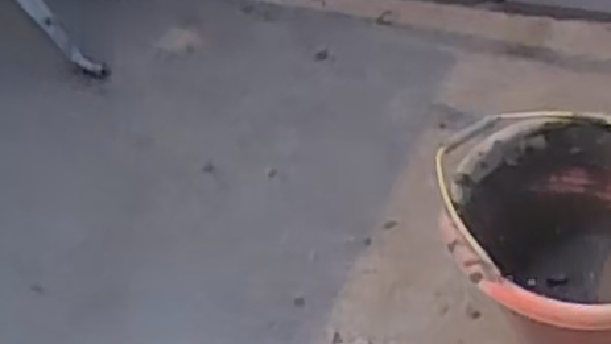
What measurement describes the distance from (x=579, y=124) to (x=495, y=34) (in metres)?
0.52

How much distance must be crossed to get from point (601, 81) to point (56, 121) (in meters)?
0.85

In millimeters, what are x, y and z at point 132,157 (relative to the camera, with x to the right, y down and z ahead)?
(-250, -23, 1534)

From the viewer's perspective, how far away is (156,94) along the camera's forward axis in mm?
1663

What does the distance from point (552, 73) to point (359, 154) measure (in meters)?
0.32

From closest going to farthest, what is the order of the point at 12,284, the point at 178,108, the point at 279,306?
the point at 279,306 → the point at 12,284 → the point at 178,108

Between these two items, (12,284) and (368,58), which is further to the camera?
(368,58)

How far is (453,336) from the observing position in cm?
120.7

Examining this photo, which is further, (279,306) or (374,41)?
(374,41)

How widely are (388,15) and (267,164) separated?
41.0cm

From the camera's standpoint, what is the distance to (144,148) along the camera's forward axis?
5.068 feet

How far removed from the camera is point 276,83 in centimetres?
157.9

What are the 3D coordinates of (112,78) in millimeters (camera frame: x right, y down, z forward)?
(-314, -157, 1724)

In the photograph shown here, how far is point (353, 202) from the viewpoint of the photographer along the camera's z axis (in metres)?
1.39

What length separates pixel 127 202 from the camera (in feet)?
4.85

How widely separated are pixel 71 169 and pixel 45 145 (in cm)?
8.3

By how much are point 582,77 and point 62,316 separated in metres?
0.79

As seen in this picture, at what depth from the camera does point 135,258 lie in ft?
4.61

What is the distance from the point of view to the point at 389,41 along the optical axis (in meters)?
1.66

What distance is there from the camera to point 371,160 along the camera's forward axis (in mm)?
1449

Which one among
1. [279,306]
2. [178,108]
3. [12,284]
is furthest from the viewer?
[178,108]

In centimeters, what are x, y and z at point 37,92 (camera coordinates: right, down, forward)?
(-43.1, -13.2, 171.8)

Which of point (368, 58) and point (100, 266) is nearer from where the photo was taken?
point (100, 266)
